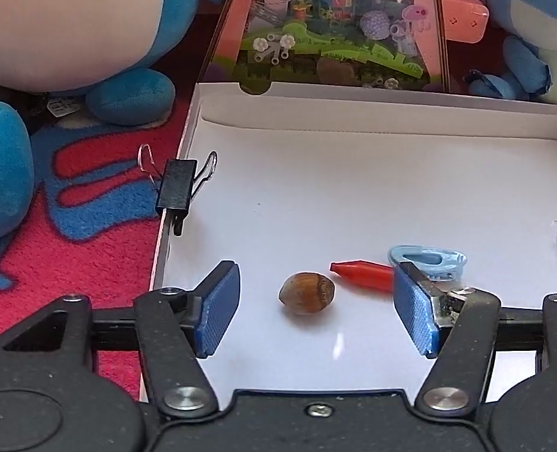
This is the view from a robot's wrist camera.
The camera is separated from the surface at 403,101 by 27.5 cm.
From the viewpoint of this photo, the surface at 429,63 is 27.2 cm away.
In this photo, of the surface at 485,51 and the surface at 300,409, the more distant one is the surface at 485,51.
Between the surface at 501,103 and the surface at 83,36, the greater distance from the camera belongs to the surface at 501,103.
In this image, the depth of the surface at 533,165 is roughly 27.8 cm.
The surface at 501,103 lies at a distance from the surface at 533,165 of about 5.1 cm.
